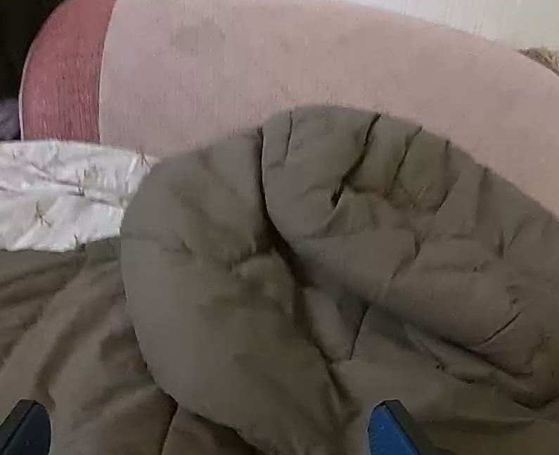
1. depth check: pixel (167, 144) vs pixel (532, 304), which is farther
pixel (167, 144)
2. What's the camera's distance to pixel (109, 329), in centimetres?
15.3
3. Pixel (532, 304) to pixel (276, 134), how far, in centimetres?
15.5
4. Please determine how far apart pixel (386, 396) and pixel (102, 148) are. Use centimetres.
34.3
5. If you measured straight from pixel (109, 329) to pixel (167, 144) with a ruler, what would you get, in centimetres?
26.5
